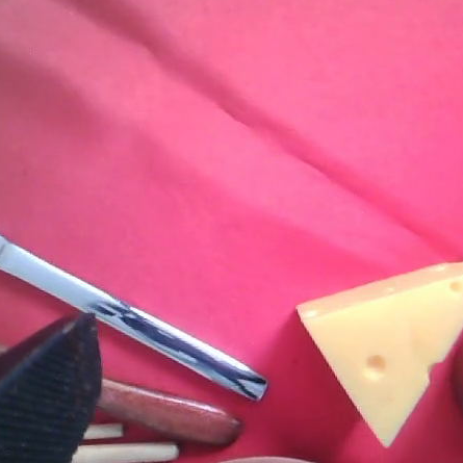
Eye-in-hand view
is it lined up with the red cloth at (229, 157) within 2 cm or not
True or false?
False
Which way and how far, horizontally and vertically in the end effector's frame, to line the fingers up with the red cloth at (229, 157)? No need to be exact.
Move the gripper 0.03 m left and 0.02 m up.
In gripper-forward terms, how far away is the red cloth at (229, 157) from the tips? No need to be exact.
It's 0.09 m.
